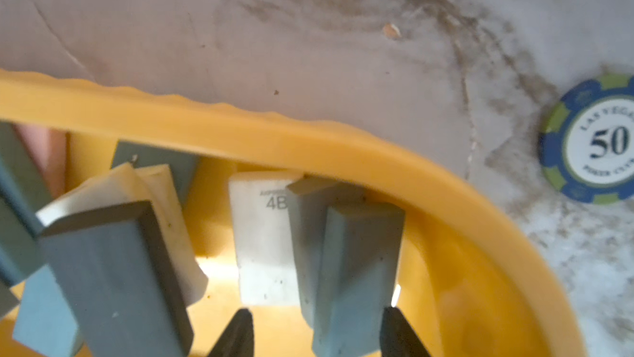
In a per-half count of items, which half's total, right or left, does the dark grey eraser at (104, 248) add to? Answer: left
To get closer to the dark grey eraser, which way should the gripper slide sideways in the camera's view, right or left? Answer: left
